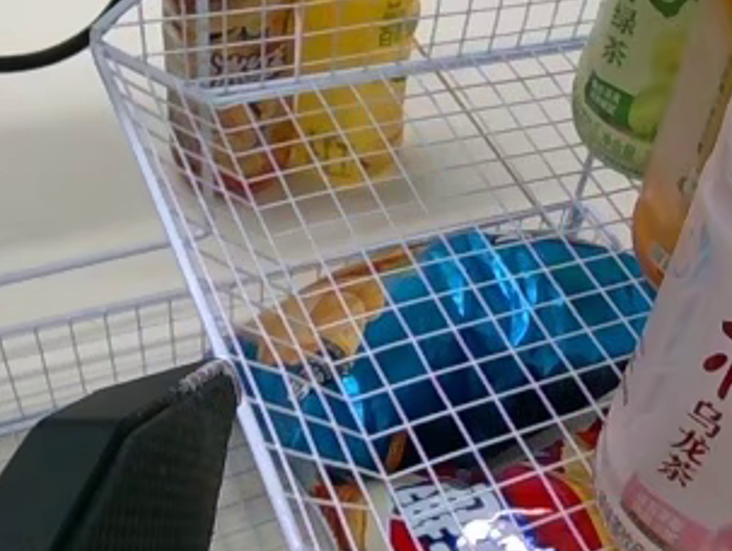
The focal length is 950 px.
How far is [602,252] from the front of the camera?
36.8 cm

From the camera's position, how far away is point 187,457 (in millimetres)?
89

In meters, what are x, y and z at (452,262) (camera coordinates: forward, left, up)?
(0.342, -0.032, 0.004)

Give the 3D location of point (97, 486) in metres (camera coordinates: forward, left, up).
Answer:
(0.071, 0.019, -0.015)

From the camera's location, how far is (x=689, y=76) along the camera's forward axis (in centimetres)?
26.7

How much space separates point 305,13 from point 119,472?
0.398 meters

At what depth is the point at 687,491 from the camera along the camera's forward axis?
19.0cm

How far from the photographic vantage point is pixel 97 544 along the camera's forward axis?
0.069 m

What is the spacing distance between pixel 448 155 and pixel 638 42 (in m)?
0.247

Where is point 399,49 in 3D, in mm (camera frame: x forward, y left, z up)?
(475, -17, 112)

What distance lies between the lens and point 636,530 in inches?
8.19

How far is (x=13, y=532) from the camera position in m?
0.067

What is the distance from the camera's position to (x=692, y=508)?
0.627 ft

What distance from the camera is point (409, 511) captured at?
0.301m
